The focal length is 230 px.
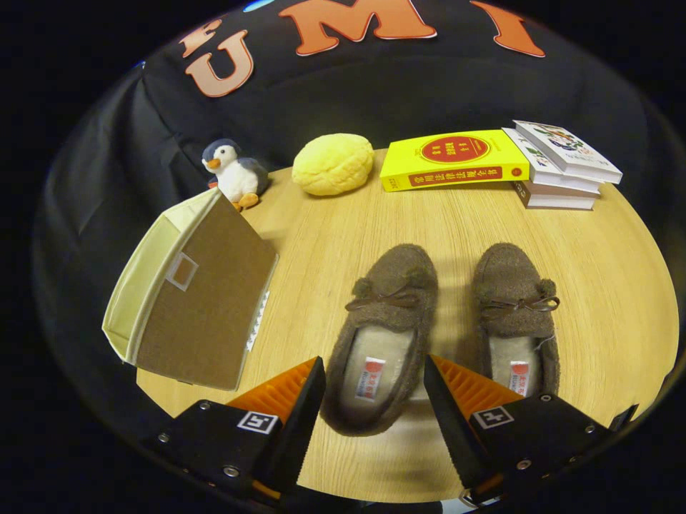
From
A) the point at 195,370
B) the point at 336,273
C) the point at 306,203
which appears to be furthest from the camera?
the point at 306,203

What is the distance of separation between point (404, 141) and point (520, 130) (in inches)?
10.70

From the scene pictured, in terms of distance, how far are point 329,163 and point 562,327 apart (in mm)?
454

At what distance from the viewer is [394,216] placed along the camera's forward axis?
1.217 ft

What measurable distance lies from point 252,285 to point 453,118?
611 millimetres

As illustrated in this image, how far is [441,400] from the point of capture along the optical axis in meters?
0.087

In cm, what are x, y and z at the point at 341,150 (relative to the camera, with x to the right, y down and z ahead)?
(-0.9, -22.2, 38.6)

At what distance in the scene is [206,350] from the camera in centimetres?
23.5

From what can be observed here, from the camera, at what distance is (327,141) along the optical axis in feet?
1.299

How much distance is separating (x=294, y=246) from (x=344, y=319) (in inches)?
7.40

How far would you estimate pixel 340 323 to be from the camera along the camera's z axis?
28.4 centimetres

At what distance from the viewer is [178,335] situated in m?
0.199

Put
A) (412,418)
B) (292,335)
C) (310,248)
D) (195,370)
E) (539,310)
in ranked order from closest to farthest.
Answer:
(539,310)
(412,418)
(195,370)
(292,335)
(310,248)

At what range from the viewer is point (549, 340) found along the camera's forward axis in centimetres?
12.0

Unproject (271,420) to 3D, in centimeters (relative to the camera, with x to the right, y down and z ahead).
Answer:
(-3.0, 6.9, 6.4)

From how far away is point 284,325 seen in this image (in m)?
0.310

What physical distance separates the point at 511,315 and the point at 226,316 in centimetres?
32.3

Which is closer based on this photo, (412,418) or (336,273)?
(412,418)

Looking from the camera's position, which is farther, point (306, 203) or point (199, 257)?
point (306, 203)

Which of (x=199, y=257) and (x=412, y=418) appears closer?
(x=412, y=418)

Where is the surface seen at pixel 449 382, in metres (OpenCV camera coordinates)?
(0.052, 0.074, 0.094)

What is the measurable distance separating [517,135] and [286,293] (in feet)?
1.856

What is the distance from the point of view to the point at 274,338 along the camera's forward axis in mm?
301
